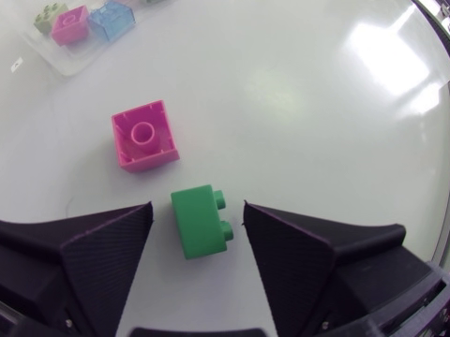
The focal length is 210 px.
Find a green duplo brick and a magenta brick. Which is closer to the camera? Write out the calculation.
Green duplo brick: pixel (202, 219), depth ≈ 9.2 cm
Magenta brick: pixel (145, 136), depth ≈ 11.9 cm
Depths: 9.2 < 11.9
Closer to the camera: green duplo brick
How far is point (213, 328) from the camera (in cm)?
10.0
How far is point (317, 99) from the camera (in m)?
0.14
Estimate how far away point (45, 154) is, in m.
0.13
